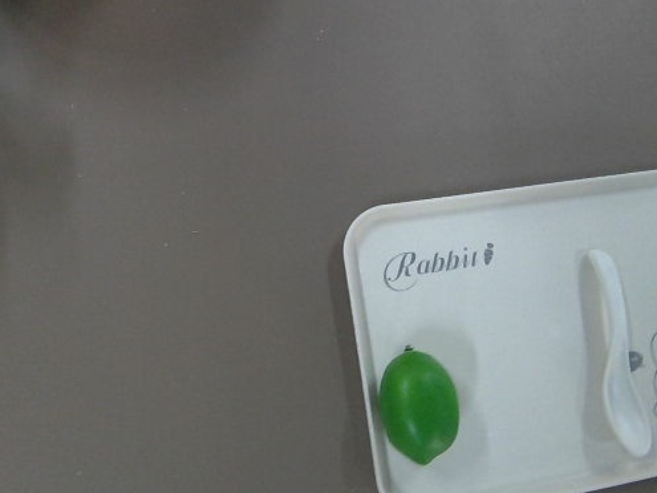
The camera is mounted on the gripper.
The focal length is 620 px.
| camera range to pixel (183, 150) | 44.8 cm. |
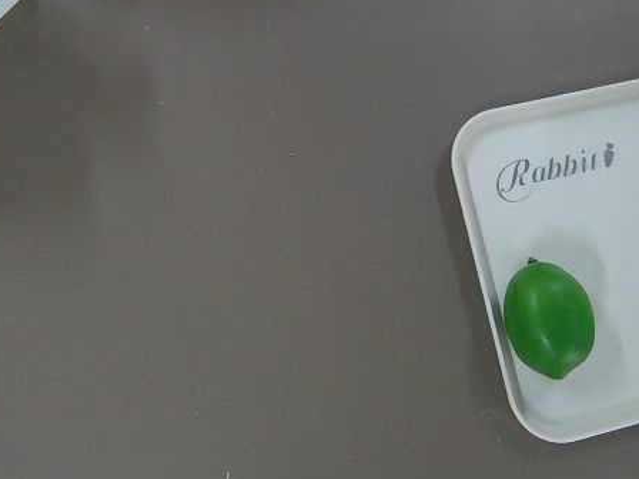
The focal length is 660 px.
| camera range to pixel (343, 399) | 41.9 cm. |
